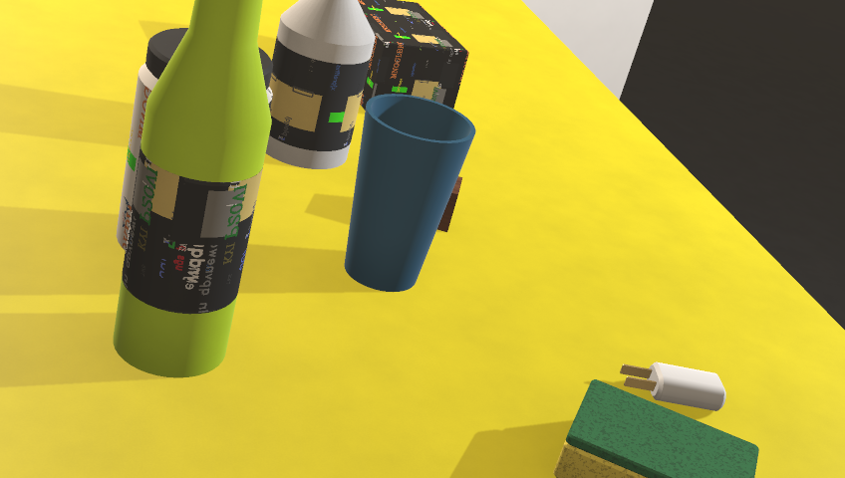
Prompt: From the camera's point of view, is the plug at [678, 384] or pixel [670, 29] farther away?
Response: pixel [670, 29]

Prompt: Which is nearer to the camera, would you say: pixel [85, 6] or the cup at [403, 186]?
Response: cup at [403, 186]

Prompt: is pixel [472, 153] nearer to camera compared to pixel [190, 57]
(yes/no)
Response: no

Prompt: Is pixel [416, 88] or pixel [697, 396] the nearer one?
Response: pixel [697, 396]

Prompt: Pixel [763, 334]: less than 2000 millimeters from camera? (yes/no)
Response: yes

Prompt: Not the pixel distance, the real one: how far is the plug at [678, 384] from the cup at [403, 186]? In millimeters, please. Leave out the unit.
Response: 201

